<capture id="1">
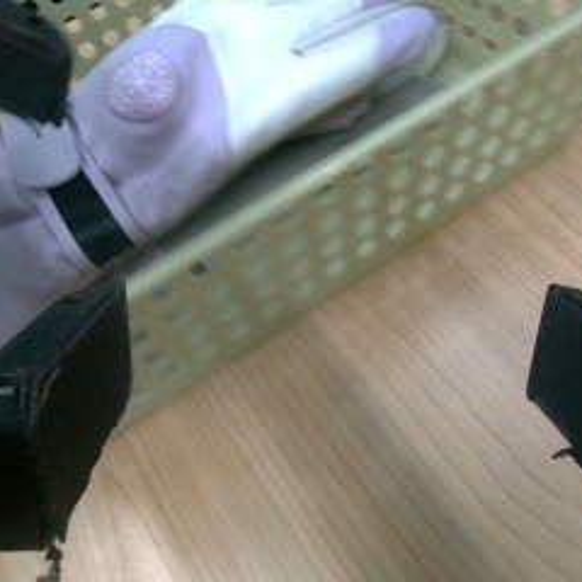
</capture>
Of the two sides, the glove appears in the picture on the left.
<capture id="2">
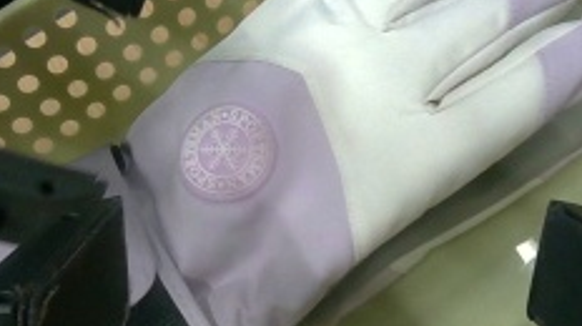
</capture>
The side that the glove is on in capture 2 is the right.
